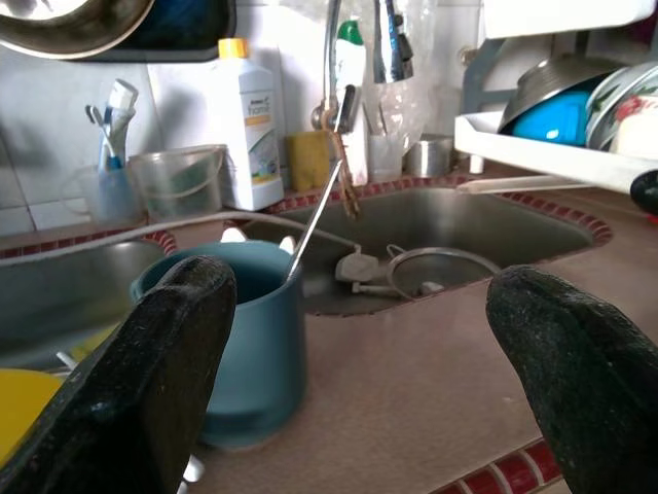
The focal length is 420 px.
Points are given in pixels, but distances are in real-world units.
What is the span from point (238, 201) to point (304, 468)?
1.436 feet

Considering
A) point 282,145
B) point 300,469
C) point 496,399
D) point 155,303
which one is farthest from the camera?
point 282,145

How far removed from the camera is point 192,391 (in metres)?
0.075

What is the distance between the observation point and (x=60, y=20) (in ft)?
1.492

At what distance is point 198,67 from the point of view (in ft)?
1.938

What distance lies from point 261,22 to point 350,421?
57.5 centimetres

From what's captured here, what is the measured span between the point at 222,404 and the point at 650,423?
18.2 cm

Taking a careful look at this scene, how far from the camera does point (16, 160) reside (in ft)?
1.775

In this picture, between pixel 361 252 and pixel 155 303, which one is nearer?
pixel 155 303

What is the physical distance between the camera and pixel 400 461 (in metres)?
0.211

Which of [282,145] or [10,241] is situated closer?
[10,241]

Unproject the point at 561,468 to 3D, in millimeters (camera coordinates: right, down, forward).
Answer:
(43, 41, 76)

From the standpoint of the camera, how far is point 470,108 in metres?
0.728

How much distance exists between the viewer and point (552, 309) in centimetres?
7.8

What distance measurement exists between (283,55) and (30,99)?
34.3 cm

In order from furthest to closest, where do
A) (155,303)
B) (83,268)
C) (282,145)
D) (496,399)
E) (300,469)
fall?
1. (282,145)
2. (83,268)
3. (496,399)
4. (300,469)
5. (155,303)

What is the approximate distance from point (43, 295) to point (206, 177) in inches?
10.08

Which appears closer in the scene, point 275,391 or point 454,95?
point 275,391

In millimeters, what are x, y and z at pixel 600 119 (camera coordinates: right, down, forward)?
(377, -174, 571)

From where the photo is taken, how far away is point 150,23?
1.668 feet

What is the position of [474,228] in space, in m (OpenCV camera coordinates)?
(0.237, -0.026, 0.680)

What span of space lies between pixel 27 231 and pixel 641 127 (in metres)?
0.784

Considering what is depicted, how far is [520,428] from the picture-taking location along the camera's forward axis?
226 millimetres
